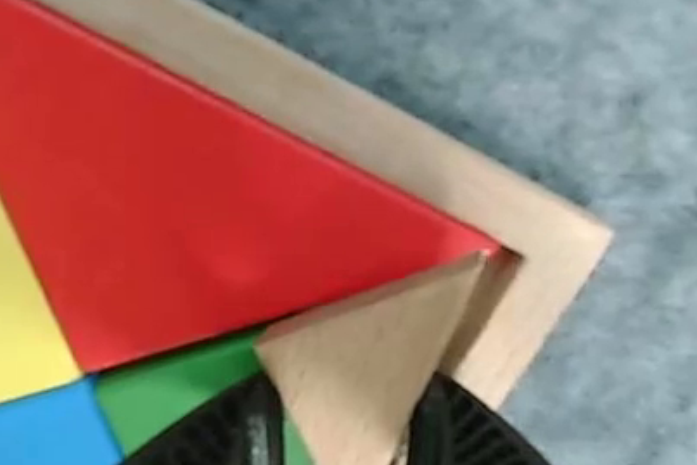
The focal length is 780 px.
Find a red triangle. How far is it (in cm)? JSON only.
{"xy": [177, 223], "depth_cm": 11.5}
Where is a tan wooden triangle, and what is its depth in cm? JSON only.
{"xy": [350, 363], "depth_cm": 11.2}
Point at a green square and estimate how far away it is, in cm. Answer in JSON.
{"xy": [142, 396], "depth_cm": 12.4}
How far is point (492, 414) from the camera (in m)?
0.109
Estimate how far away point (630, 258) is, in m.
0.125
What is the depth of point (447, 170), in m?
0.114
